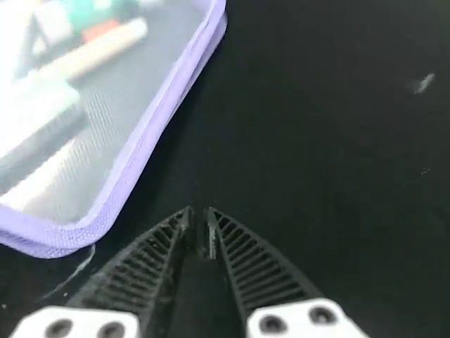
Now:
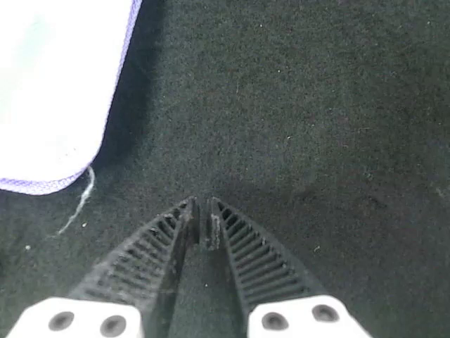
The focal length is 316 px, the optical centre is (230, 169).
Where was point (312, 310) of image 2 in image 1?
on the gripper
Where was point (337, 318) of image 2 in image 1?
on the gripper
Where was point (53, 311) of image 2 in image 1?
on the gripper
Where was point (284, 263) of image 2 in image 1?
on the gripper
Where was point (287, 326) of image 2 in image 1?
on the gripper
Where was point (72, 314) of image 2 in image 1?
on the gripper
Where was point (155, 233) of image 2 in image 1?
on the gripper
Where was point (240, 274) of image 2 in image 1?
on the gripper
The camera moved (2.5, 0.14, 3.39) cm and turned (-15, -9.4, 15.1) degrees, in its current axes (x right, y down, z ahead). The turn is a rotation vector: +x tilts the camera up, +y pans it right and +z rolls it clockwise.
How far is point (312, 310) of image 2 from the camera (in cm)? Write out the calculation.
Same point in image 1: it moves with the camera, so can't triangulate
Depth: about 7.8 cm
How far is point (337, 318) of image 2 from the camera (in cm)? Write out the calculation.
Same point in image 1: it moves with the camera, so can't triangulate
Depth: about 7.7 cm
